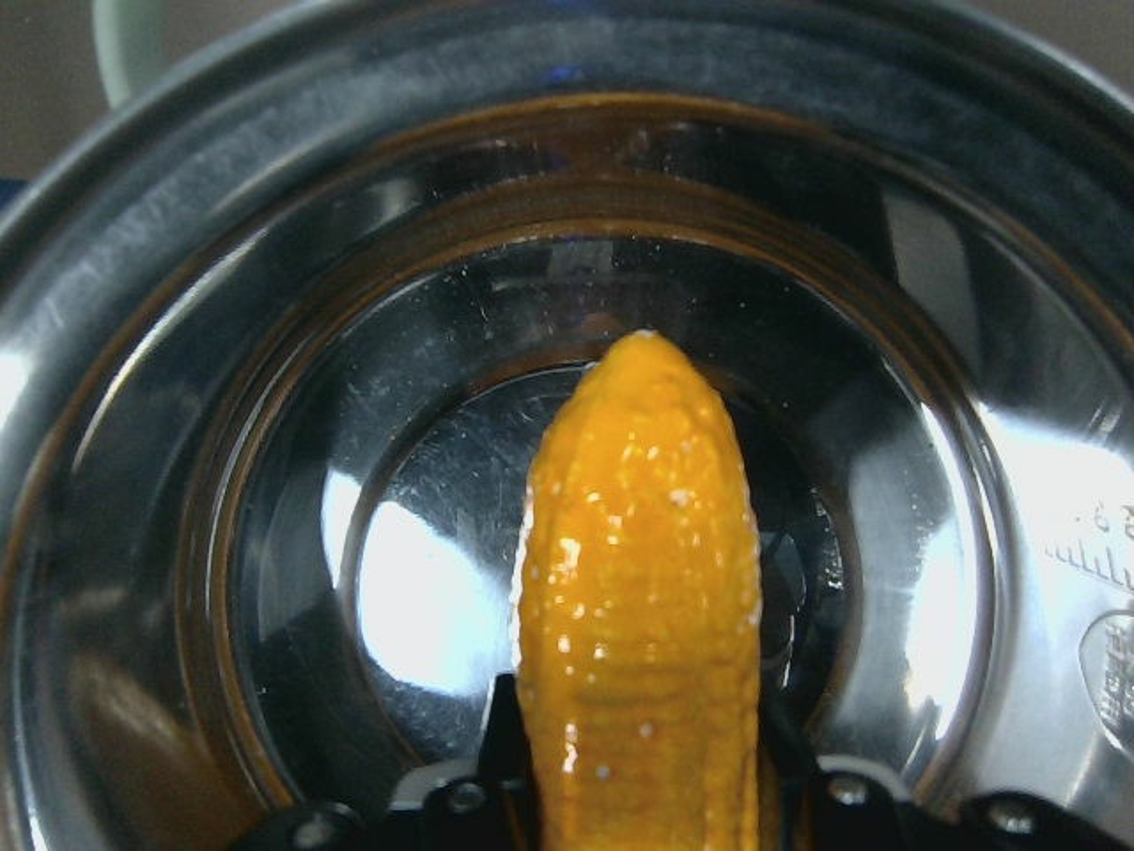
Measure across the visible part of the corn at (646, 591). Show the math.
Actual size ≈ 4.1 cm
Endpoints: (516, 591), (759, 591)
Size in the image = 759 - 516 = 243 px
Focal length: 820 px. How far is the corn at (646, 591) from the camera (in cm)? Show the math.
Distance = focal length · actual size / size in the image = 820 · 4.1 / 243 = 13.8 cm
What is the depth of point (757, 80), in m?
0.127
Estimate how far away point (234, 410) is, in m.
0.173
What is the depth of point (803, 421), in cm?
20.8
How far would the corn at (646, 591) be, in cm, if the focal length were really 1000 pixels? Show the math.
Distance = focal length · actual size / size in the image = 1000 · 4.1 / 243 = 16.9 cm
